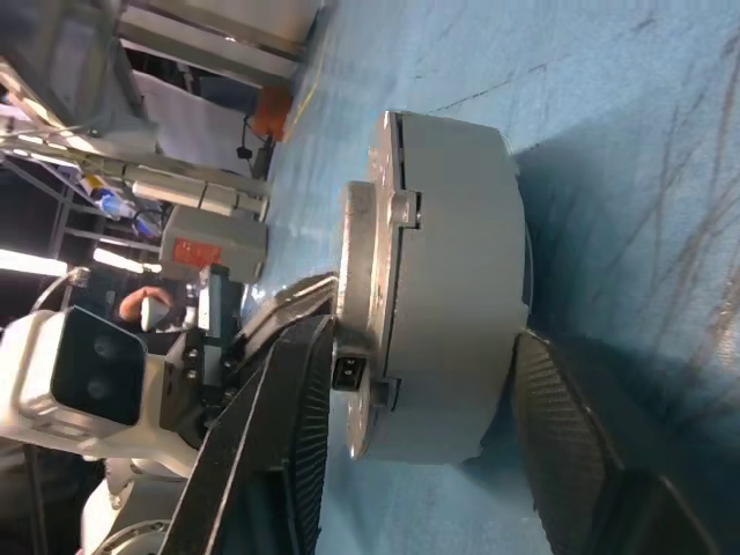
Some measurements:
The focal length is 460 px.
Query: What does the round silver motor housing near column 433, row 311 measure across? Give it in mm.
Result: approx. 39mm
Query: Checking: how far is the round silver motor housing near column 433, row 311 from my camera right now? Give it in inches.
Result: approx. 3.5in
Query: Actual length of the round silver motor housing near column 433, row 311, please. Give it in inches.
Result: approx. 3.3in
